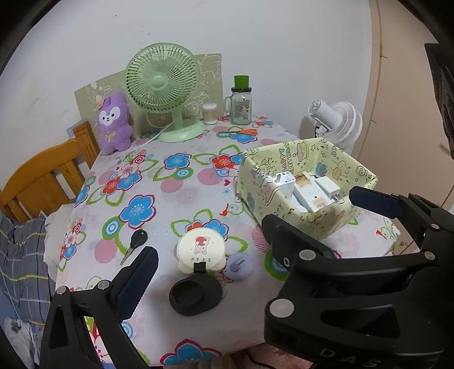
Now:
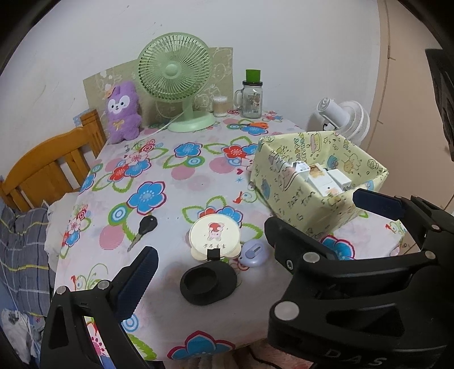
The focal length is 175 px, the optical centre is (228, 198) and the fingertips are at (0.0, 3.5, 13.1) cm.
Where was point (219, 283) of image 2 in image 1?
[204, 295]
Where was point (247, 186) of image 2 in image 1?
[234, 198]
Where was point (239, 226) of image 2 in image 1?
[225, 239]
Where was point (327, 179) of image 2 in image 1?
[314, 188]
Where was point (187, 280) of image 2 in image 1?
[175, 292]
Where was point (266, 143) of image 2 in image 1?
[249, 156]
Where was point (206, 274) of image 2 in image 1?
[193, 286]
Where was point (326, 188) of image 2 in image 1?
[313, 197]
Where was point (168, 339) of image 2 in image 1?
[160, 346]
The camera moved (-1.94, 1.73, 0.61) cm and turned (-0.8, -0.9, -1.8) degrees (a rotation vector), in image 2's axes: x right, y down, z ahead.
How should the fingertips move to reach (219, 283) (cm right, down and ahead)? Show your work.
Same point in image 1: (204, 295)
Lens distortion: too large to triangulate
Depth: about 19.3 cm
Right of the camera: about -1.2 cm
Down from the camera: about 10.3 cm
Offset = (right, down, depth) - fingertips = (-1.2, 10.3, 19.3) - (0.0, 3.5, 13.1) = (-1.2, 6.8, 6.2) cm
Between the fingers? no
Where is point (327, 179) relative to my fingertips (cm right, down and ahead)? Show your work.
Same point in image 1: (314, 188)
Lens distortion: too large to triangulate
Depth: about 28.9 cm
Right of the camera: about 18.5 cm
Down from the camera: about -3.6 cm
Offset = (right, down, depth) - fingertips = (18.5, -3.6, 28.9) - (0.0, 3.5, 13.1) = (18.5, -7.1, 15.8) cm
Between the fingers? no
